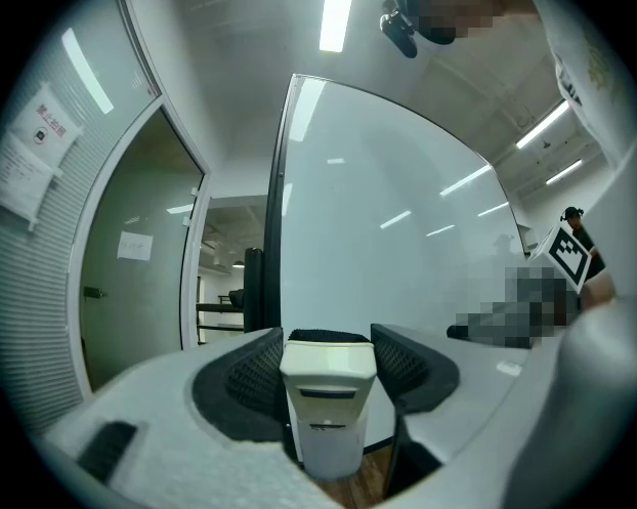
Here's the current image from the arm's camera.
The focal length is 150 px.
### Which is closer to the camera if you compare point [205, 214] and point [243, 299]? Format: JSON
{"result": "point [243, 299]"}

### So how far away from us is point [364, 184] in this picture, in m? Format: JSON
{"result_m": 0.239}

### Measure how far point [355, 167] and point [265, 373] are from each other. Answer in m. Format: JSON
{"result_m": 0.294}

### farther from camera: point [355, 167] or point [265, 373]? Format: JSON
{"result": "point [355, 167]"}

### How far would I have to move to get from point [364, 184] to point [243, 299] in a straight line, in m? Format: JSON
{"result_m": 0.242}

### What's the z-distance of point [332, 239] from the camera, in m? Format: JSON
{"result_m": 0.202}

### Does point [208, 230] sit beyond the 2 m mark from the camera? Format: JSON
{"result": true}

